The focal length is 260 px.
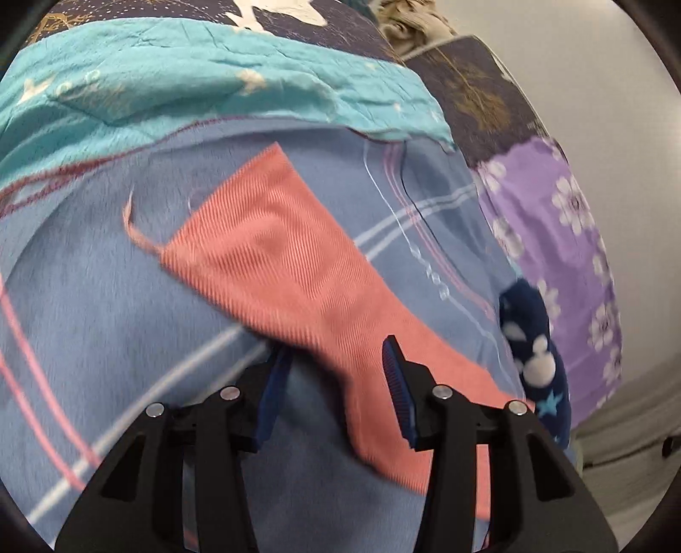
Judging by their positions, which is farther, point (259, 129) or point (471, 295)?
point (471, 295)

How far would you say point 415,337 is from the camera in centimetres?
17.5

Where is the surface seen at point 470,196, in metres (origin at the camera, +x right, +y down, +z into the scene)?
(0.255, -0.154, 0.438)

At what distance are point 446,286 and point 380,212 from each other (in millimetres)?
107

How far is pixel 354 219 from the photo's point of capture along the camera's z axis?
0.18m

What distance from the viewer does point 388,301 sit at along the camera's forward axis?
0.17 metres

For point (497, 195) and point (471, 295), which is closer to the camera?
point (471, 295)

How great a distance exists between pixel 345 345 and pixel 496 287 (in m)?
0.34

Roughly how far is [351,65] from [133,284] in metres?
0.34

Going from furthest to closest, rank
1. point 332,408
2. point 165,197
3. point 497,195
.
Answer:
1. point 497,195
2. point 332,408
3. point 165,197

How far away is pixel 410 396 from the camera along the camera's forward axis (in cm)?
7.8

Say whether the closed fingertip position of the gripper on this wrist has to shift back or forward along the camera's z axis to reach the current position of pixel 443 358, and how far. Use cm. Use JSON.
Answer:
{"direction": "forward", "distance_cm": 5.2}

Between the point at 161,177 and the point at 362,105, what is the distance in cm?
24.4

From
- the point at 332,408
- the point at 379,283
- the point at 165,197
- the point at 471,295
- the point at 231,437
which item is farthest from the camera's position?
the point at 471,295

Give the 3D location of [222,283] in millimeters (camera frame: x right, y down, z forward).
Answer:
(-43, 2, 93)

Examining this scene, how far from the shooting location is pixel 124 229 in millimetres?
69

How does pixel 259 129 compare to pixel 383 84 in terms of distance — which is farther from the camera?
pixel 383 84

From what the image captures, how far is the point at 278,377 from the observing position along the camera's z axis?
9.0 centimetres

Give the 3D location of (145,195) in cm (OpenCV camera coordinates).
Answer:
(-7.3, -3.1, 7.6)

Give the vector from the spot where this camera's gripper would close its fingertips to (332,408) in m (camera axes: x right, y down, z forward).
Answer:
(-0.002, 0.026, -0.019)

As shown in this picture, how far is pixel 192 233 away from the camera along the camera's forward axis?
8.9 cm

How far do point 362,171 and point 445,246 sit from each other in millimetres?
160

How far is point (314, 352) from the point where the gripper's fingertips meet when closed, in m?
0.03

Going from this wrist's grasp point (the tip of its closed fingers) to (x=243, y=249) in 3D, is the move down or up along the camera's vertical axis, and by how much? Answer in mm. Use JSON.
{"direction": "up", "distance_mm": 47}

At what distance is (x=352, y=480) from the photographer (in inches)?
3.88

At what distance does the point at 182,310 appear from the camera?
7.8 cm

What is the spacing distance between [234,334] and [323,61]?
28.2 cm
